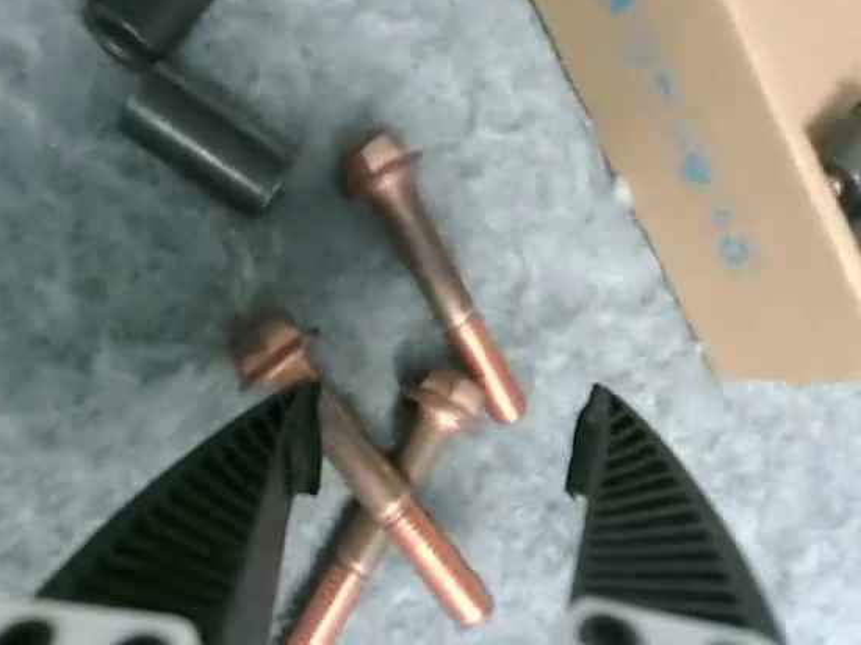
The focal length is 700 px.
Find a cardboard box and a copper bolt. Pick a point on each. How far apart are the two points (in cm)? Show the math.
Cardboard box: pixel (702, 14), depth: about 15.6 cm
Copper bolt: pixel (379, 168), depth: about 15.8 cm
Offset in the image plane: about 7.9 cm
Depth offset = 15.8 - 15.6 = 0.2 cm
Distance = sqrt(offset in the image plane^2 + depth offset^2) = sqrt(7.9^2 + 0.2^2) = 7.9 cm
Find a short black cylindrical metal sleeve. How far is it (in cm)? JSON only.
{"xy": [143, 11], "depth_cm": 14.1}
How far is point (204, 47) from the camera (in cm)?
15.9
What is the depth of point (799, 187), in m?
0.155
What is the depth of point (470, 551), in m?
0.165
